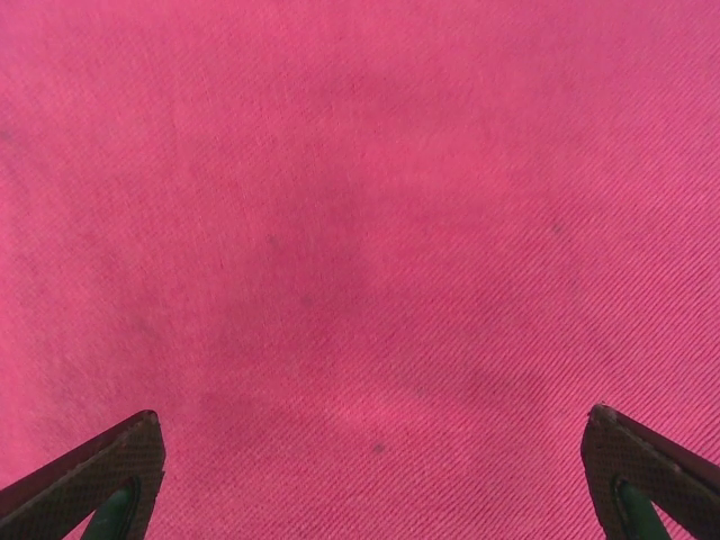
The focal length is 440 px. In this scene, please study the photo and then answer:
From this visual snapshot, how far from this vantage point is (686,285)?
0.124 metres

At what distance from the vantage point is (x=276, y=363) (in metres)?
0.117

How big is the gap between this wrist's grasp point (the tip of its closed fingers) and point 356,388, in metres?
0.024

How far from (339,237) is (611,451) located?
77mm

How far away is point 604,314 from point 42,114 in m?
0.160

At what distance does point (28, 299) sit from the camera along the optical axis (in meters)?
0.113

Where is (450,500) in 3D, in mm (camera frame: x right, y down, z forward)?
(23, 62, 119)

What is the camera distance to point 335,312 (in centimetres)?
11.8

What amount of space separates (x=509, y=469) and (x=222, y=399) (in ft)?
0.262

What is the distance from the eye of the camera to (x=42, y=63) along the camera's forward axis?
11.4cm

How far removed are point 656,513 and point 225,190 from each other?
0.118m

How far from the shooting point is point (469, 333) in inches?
4.73

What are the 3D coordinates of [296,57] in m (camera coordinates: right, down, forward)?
(-0.018, -0.057, 0.118)

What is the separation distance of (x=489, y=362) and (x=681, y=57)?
103 millimetres

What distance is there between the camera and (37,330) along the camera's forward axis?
113mm

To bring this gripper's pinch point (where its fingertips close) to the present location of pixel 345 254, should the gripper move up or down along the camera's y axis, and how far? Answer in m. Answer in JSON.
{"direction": "up", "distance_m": 0.039}

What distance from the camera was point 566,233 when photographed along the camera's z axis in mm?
122

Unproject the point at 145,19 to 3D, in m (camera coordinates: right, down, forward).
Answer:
(-0.058, -0.066, 0.115)

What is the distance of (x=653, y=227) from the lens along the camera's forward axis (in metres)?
0.124

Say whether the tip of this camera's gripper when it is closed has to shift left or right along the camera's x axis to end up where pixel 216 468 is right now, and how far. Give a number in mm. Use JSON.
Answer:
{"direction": "left", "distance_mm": 41}

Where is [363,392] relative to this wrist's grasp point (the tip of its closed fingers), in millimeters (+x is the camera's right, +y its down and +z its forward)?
(-2, -3, 23)
